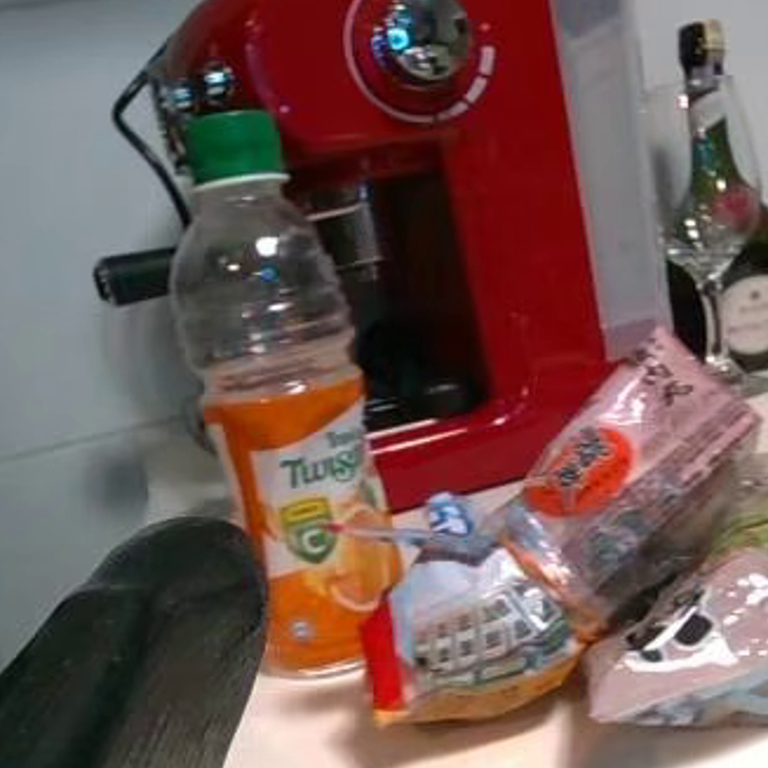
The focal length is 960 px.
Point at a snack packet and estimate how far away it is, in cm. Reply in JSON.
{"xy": [550, 531], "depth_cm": 25.2}
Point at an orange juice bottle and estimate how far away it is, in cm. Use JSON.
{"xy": [280, 494], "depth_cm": 30.8}
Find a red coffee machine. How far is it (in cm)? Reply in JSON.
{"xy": [470, 167], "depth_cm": 48.7}
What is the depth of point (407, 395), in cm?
53.3
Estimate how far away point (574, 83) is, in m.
0.491
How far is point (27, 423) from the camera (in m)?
0.662
